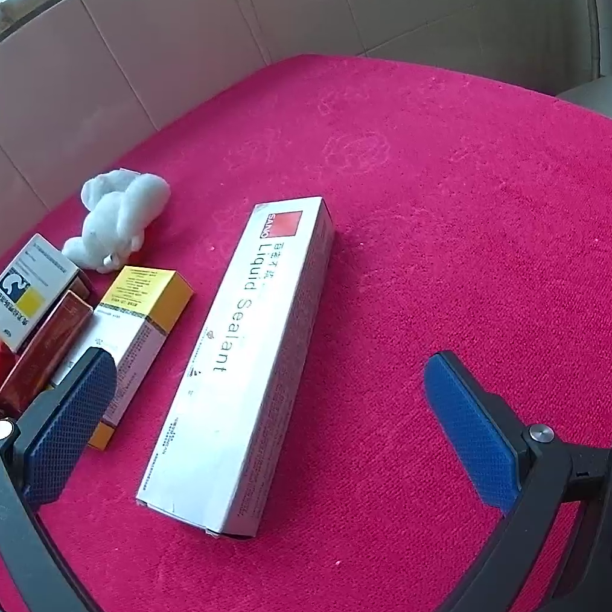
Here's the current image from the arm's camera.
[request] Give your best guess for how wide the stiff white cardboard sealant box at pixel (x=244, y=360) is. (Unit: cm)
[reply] About 5.0cm
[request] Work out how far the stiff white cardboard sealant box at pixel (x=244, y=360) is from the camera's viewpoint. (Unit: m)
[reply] About 0.153m
